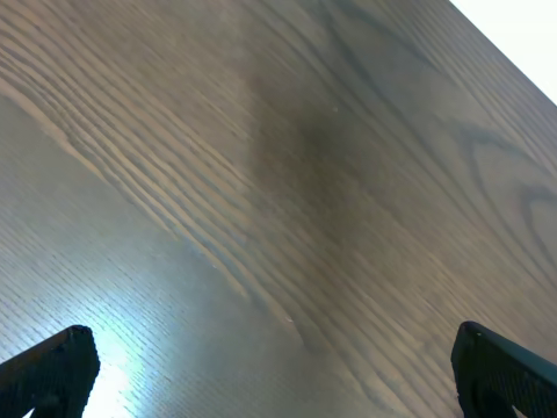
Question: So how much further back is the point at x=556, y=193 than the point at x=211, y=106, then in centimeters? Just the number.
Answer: 6.3

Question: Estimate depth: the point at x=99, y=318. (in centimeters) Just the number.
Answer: 30.0

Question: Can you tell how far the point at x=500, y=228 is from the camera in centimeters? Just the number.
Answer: 37.9

